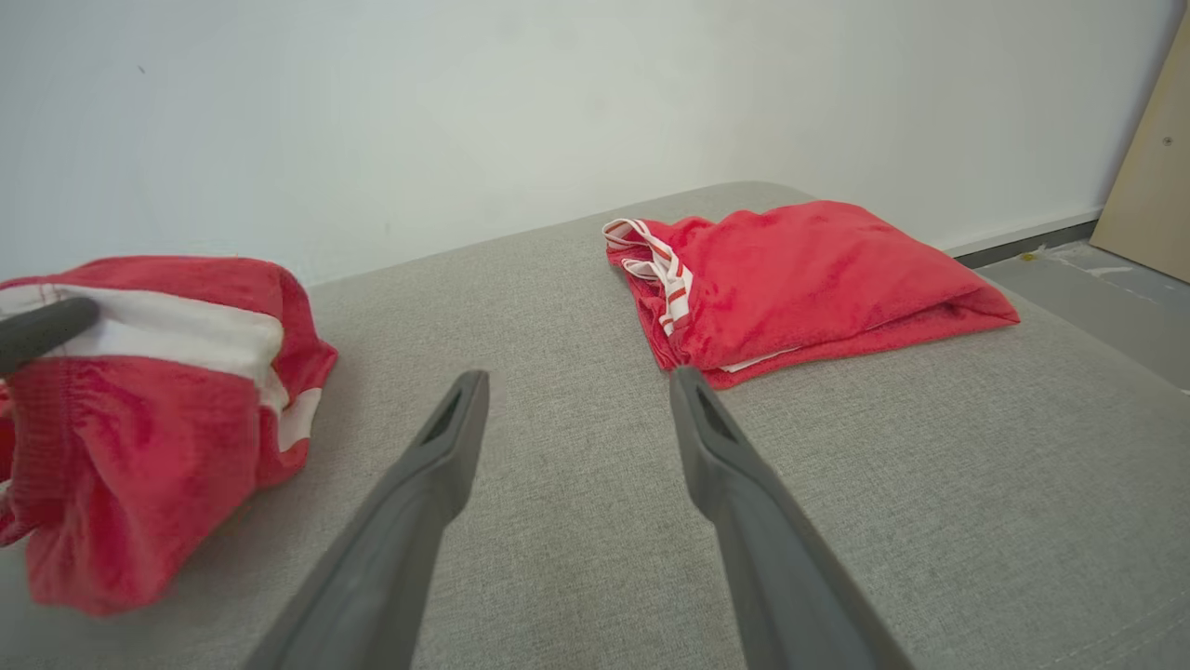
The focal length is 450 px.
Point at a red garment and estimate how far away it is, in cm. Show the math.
Location: (154, 426)
Endpoints: (168, 257), (168, 582)
Size in the image = 582 - 257 = 325 px
Physical size: about 13.4 cm
Depth = focal length * physical size / size in the image = 450 * 13.4 / 325 = 18.6 cm
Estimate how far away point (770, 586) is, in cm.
6.4
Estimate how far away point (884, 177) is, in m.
0.708
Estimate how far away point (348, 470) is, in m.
0.239
